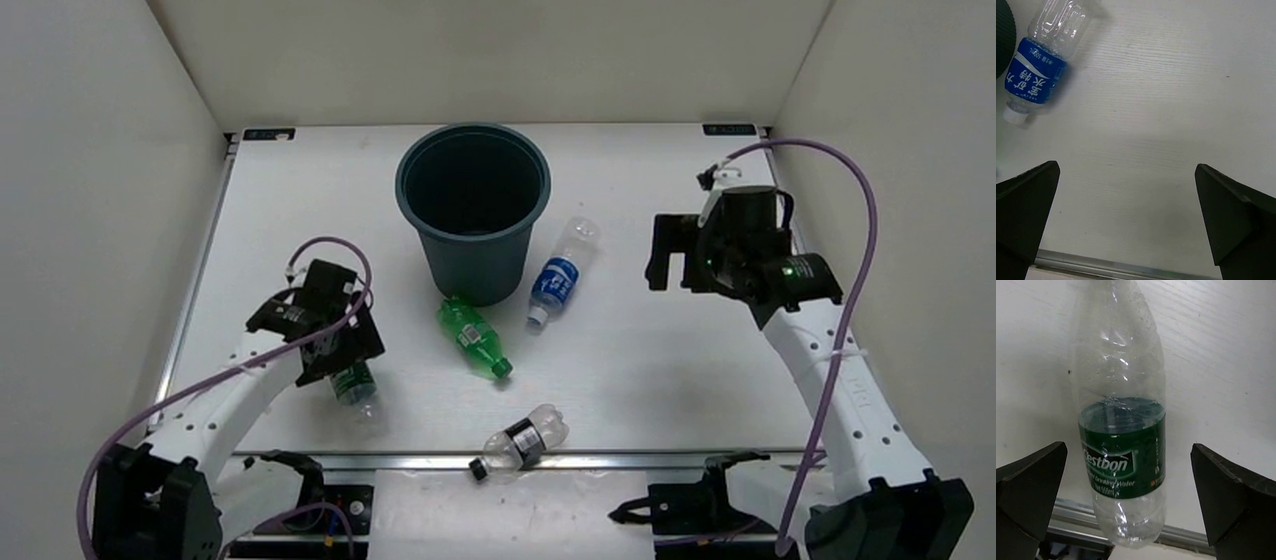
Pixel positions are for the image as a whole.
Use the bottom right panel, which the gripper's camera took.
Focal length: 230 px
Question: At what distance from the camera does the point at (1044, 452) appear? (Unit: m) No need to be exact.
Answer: About 0.12 m.

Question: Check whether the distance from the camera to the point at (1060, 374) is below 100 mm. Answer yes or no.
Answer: No.

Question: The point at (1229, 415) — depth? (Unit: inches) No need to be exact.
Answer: Maybe 8 in.

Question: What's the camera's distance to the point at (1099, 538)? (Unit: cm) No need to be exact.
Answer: The depth is 27 cm.

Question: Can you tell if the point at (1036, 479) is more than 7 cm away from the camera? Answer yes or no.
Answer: Yes.

